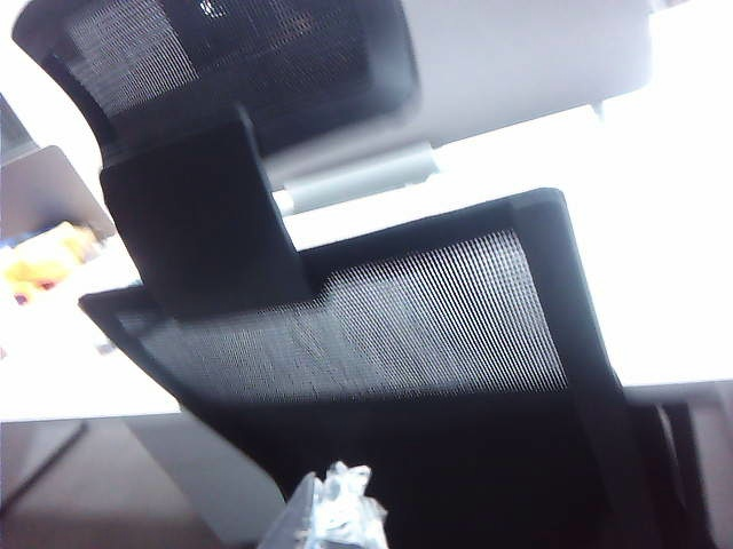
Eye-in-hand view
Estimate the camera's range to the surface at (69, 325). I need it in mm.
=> 1029 millimeters
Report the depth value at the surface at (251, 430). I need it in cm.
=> 60.3 centimeters
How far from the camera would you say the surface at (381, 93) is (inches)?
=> 13.2 inches
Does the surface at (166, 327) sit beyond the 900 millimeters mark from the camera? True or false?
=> false
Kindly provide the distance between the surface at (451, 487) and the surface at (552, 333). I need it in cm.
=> 26.3 centimeters
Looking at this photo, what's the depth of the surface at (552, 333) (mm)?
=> 386 millimeters
